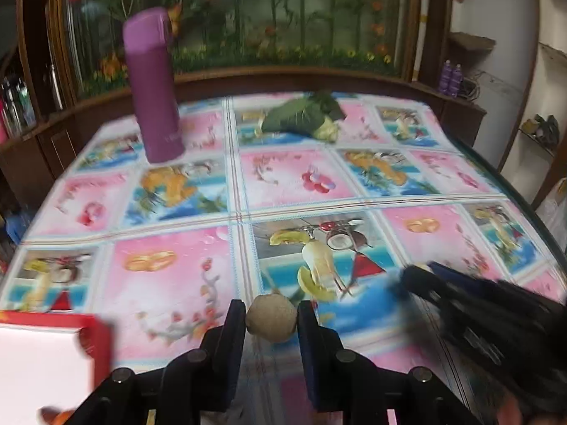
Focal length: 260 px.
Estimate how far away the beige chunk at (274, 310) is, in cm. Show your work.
Actual size ≈ 2.4 cm
Edge pixels: (263, 338), (282, 295)
Apparent size = √((282 − 263)² + (338 − 295)²) = 47 px
Depth = focal length × actual size / apparent size = 260 × 2.4 / 47 = 13.3 cm
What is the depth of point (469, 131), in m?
1.126
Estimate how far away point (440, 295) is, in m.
0.126
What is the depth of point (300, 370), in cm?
15.7
